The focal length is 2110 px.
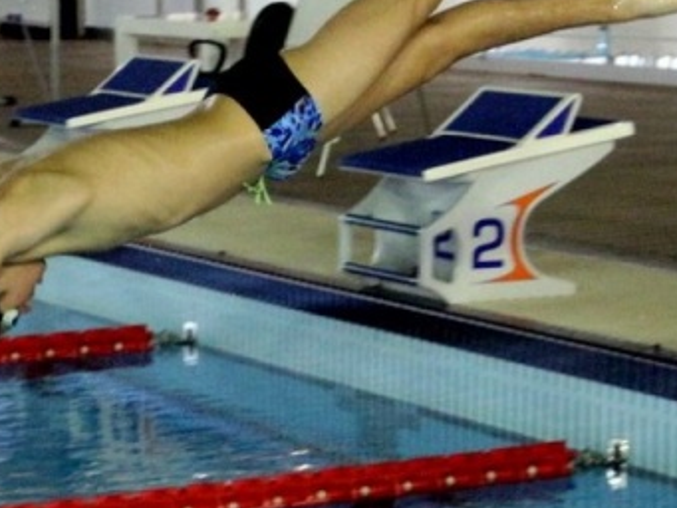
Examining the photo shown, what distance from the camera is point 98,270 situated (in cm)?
832

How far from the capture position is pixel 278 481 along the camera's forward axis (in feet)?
18.1

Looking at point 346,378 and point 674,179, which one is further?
point 674,179

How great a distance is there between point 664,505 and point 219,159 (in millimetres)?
1860

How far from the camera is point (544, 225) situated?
851 cm

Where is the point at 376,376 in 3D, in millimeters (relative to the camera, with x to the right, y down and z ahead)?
(123, 398, 6916)

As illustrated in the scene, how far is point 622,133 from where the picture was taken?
22.8 feet

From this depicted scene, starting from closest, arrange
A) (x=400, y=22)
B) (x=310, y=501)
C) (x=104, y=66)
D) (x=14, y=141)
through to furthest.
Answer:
(x=400, y=22)
(x=310, y=501)
(x=14, y=141)
(x=104, y=66)

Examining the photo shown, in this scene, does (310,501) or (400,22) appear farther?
(310,501)

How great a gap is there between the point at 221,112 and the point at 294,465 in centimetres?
175

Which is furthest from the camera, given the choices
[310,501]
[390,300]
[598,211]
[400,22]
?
[598,211]

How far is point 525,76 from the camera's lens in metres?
15.7

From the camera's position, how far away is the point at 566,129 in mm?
6936

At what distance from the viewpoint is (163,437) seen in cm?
633

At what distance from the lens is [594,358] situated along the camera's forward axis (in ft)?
19.7

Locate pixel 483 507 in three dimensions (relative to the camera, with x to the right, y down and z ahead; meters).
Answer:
(0.38, 0.66, 5.58)

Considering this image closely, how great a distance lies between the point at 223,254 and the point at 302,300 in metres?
0.72

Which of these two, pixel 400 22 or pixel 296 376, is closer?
pixel 400 22

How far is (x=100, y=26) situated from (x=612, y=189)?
1195 centimetres

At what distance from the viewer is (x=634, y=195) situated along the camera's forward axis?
922 cm

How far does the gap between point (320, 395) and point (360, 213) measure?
677 mm

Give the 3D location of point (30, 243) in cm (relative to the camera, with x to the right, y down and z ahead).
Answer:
(-58, -2, 397)

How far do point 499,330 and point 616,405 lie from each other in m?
0.53
